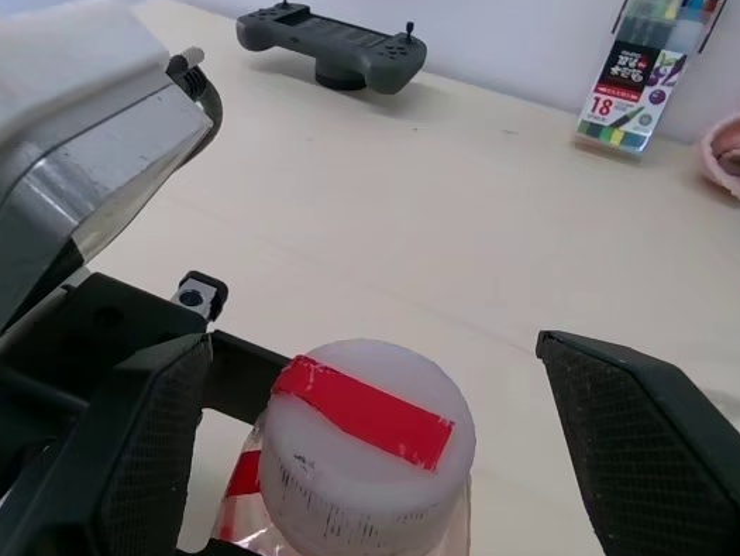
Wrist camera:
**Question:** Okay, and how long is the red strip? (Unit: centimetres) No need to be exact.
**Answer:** 3 cm

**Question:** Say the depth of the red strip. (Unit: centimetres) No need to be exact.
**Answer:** 10 cm

